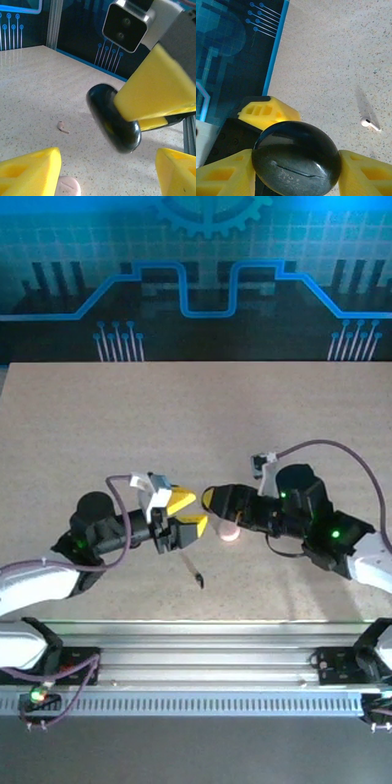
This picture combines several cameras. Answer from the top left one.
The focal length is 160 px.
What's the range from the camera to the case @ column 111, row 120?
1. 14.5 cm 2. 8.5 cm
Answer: 2. 8.5 cm
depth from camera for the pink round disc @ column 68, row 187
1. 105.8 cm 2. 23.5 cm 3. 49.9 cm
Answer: 2. 23.5 cm
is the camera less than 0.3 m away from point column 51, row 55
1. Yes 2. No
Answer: 2. No
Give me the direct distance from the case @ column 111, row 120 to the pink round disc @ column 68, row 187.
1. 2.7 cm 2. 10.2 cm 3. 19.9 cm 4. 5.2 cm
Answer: 3. 19.9 cm
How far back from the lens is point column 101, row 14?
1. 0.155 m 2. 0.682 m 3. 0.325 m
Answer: 2. 0.682 m
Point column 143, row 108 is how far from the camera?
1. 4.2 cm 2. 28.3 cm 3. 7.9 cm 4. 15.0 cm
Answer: 3. 7.9 cm
